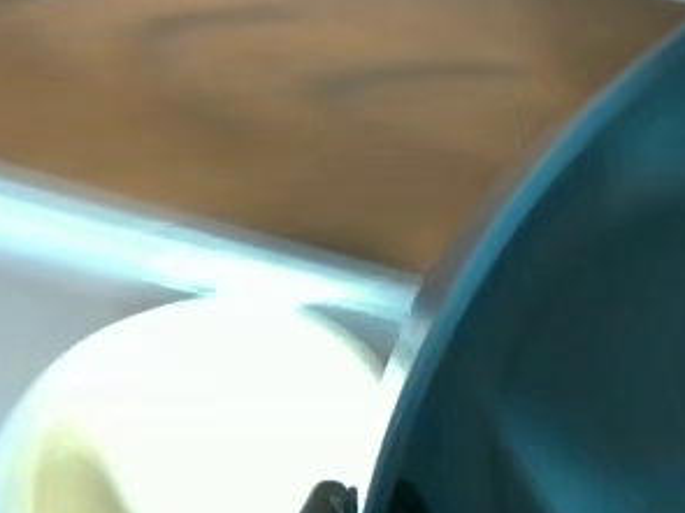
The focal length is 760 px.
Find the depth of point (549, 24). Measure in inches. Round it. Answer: 16 inches
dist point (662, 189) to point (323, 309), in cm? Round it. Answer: 27 centimetres
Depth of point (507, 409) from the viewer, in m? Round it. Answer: 0.14 metres
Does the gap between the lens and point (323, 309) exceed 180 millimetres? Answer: yes
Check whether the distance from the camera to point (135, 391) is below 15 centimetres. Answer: no
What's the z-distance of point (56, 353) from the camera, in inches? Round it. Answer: 16 inches
